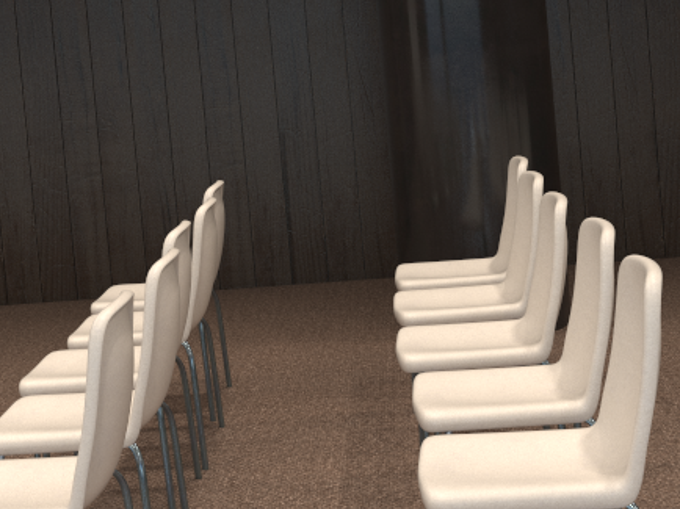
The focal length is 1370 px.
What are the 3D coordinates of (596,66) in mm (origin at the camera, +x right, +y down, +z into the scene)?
(1459, -1081, 7928)

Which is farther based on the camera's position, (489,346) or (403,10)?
(403,10)

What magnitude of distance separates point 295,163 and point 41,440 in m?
4.56

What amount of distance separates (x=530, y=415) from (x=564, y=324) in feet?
9.98

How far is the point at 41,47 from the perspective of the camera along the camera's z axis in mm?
7935

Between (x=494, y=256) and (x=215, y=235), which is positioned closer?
(x=215, y=235)

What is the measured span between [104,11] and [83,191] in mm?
1076

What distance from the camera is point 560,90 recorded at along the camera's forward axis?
7947mm

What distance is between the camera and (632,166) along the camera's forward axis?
8.02 metres

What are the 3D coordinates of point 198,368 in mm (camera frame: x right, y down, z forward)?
(-643, 509, 6263)

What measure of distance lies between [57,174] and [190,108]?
0.89 m

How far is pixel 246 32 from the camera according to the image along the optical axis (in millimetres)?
7907

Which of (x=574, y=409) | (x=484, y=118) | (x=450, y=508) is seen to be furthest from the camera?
(x=484, y=118)

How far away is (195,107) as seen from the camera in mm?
7979

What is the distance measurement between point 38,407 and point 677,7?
515 centimetres

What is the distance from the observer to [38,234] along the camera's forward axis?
319 inches

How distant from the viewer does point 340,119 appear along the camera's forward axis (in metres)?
7.98

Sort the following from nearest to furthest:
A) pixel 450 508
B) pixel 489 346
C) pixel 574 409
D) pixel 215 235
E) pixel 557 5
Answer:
1. pixel 450 508
2. pixel 574 409
3. pixel 489 346
4. pixel 215 235
5. pixel 557 5

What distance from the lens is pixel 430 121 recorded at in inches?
247

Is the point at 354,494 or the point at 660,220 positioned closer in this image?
the point at 354,494

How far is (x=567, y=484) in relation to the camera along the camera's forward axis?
2995mm

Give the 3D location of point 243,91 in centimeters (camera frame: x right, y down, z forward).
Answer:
(-56, -95, 796)

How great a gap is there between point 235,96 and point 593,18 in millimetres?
2095
